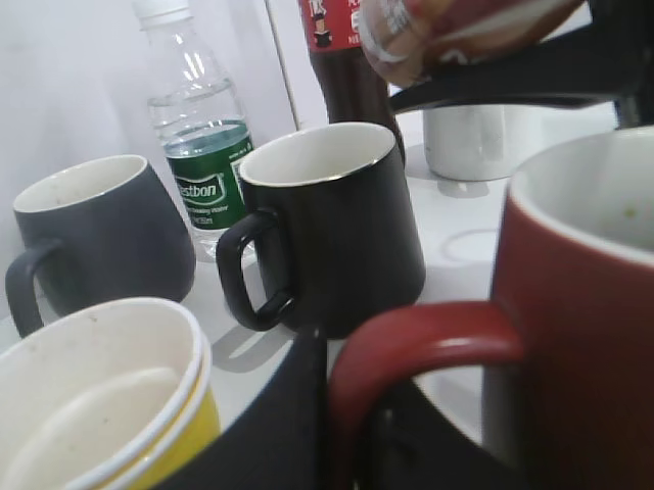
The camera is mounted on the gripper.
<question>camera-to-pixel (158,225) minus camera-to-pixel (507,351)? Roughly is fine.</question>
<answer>8 in</answer>
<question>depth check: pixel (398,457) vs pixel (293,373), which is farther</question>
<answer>pixel (293,373)</answer>
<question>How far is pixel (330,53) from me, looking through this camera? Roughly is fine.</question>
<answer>13 in</answer>
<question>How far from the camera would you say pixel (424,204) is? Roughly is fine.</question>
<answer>14 in</answer>
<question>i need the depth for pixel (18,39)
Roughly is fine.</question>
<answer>13 in</answer>
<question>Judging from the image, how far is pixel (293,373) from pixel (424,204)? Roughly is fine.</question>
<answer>11 in</answer>
